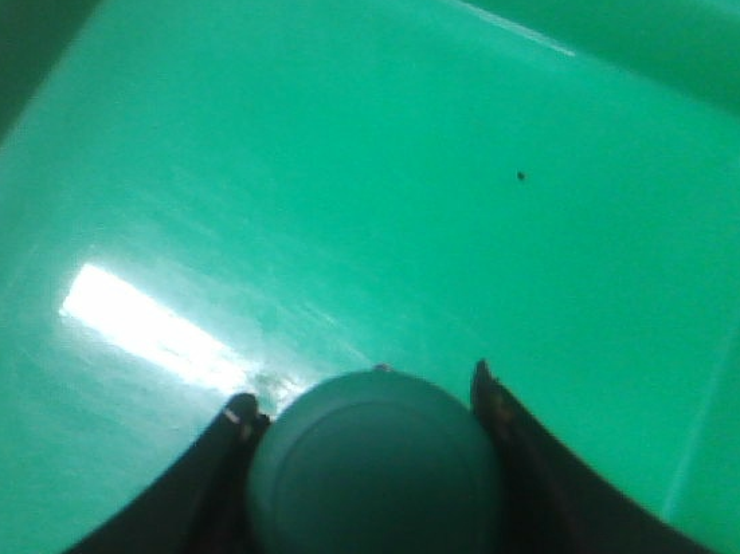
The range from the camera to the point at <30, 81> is 8 in.
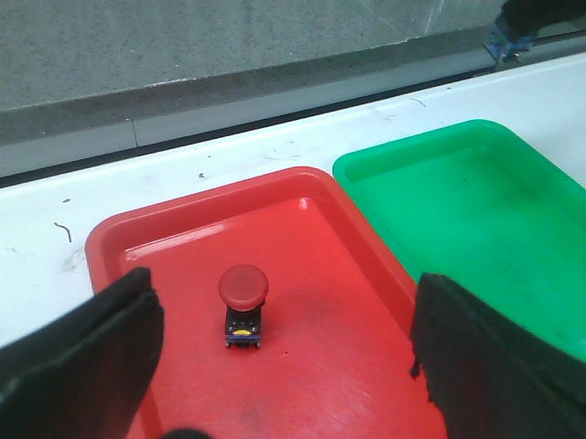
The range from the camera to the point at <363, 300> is 17 in.
